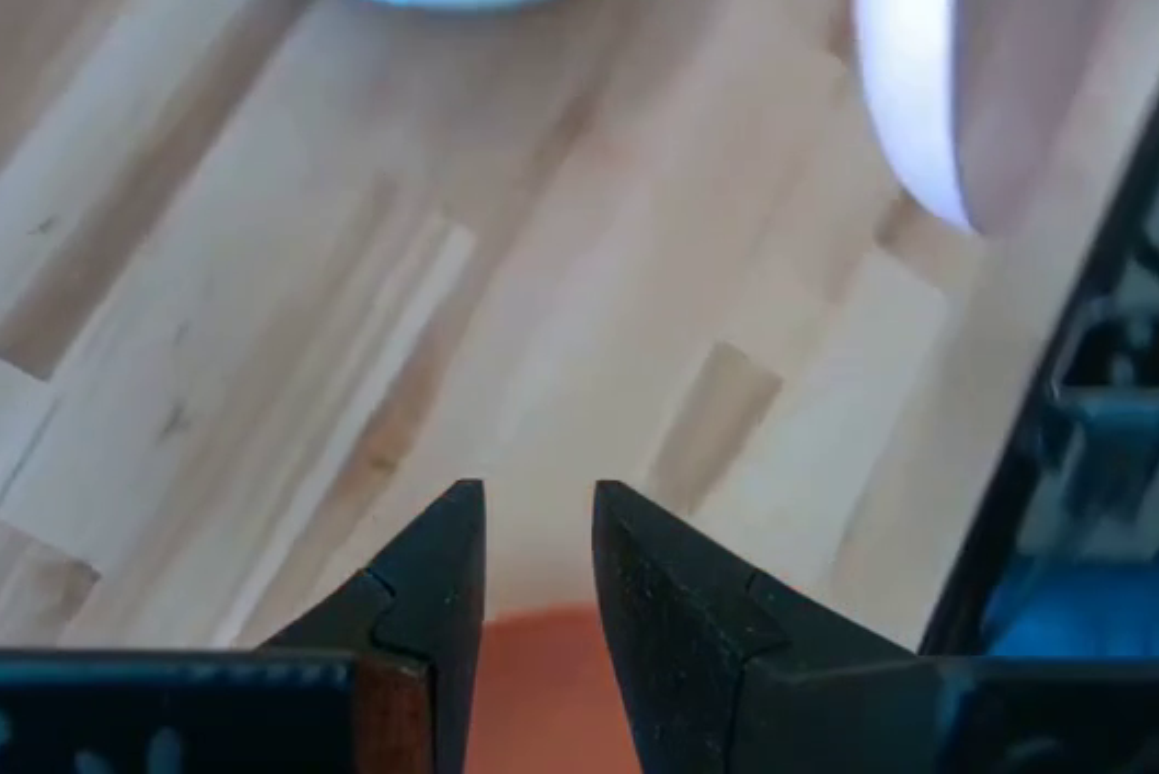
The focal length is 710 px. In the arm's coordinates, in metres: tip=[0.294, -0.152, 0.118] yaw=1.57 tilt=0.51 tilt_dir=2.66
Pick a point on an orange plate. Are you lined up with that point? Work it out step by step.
Orange plate: pixel (533, 691)
Where the gripper would land: (418, 486)
Error right in the image ≈ 0.038 m
Error up in the image ≈ -0.067 m
Image right, in the arm's axes = (cos(yaw), sin(yaw)) = (cos(1.57), sin(1.57)) = (0.001, 1.000)
Image up, in the arm's axes = (-sin(yaw), cos(yaw)) = (-1.000, 0.001)
Move = error right × image right + error up × image up = 0.038 × (0.001, 1.000) + (-0.067) × (-1.000, 0.001) = (0.067, 0.038) m
New position = tip + move = (0.294, -0.152) + (0.067, 0.038) = (0.361, -0.114) m
Distance to move = √(0.067² + 0.038²) = 0.077 m
Lined up (within 0.02 m)? 0.077 ≥ 0.02, so no
